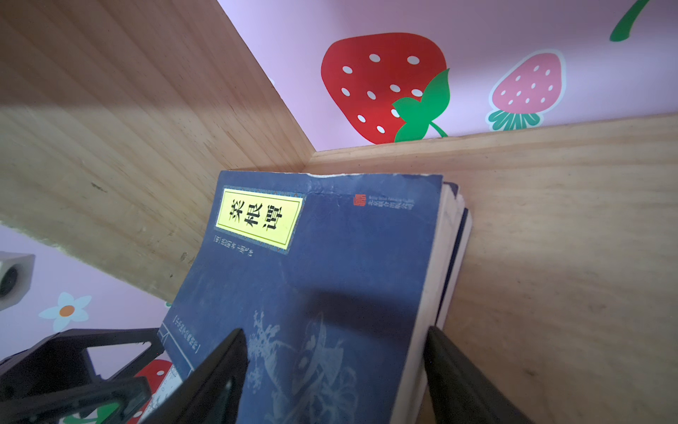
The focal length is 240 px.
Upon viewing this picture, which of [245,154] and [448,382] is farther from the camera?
[245,154]

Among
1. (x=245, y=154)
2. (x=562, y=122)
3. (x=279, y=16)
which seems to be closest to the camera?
(x=245, y=154)

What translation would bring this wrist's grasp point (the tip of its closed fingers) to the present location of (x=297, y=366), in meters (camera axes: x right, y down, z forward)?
(-0.015, 0.011, 0.004)

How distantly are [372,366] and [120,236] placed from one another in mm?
188

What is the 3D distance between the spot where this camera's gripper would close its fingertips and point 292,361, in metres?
0.021

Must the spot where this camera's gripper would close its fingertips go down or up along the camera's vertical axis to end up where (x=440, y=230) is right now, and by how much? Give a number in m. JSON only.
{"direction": "up", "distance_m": 0.042}

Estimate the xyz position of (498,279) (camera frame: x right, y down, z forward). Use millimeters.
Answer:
(78, 32, 113)

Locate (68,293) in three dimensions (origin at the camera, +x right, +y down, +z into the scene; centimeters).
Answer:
(-49.5, 15.0, 44.1)

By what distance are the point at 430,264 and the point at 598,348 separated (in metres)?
0.065

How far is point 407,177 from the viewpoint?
4.07 inches

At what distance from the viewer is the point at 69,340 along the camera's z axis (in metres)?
0.189

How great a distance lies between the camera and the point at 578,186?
12.0 cm

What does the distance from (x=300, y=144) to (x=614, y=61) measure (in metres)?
0.321

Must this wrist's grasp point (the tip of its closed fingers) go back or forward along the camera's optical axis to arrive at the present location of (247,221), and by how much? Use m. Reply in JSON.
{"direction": "forward", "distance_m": 0.070}

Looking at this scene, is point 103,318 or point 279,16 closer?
point 279,16

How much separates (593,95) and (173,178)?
0.420 metres

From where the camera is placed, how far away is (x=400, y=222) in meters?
0.098

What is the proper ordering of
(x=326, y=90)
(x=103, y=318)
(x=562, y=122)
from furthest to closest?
(x=103, y=318) > (x=326, y=90) > (x=562, y=122)

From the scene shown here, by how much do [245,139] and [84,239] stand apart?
0.443 feet

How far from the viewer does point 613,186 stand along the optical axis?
0.112 m

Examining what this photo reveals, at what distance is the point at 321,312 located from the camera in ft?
0.338

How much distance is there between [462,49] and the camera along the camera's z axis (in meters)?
0.272

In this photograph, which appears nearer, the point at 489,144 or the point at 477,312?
the point at 477,312

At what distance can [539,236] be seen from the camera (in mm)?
115

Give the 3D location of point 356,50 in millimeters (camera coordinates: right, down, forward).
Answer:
(28, -197, 319)

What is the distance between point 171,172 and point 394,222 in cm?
18.0

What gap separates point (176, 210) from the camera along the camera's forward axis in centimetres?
19.2
